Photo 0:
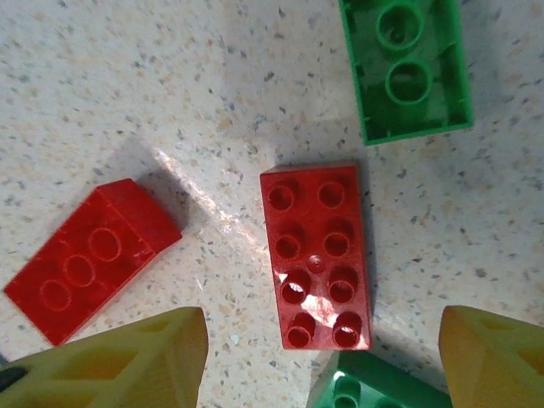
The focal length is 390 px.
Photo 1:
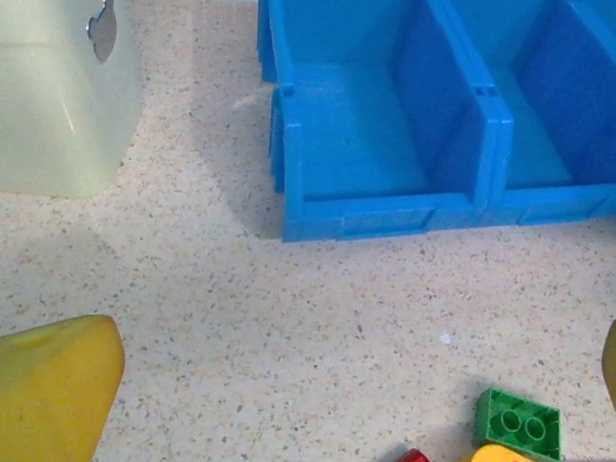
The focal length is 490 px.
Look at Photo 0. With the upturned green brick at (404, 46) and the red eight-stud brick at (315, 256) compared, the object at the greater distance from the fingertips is the upturned green brick.
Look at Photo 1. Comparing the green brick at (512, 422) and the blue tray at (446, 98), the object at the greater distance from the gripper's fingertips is the blue tray.
